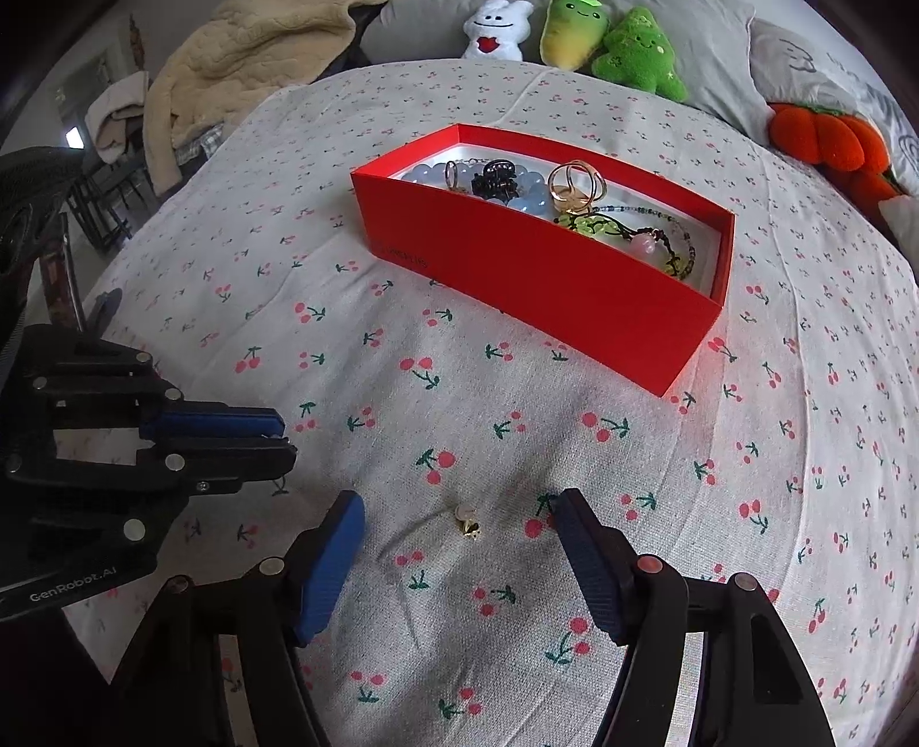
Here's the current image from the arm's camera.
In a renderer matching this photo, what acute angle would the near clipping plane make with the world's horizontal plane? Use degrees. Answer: 34
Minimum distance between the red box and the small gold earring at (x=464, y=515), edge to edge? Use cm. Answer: 7.8
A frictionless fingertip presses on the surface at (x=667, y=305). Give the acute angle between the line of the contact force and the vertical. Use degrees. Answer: 87
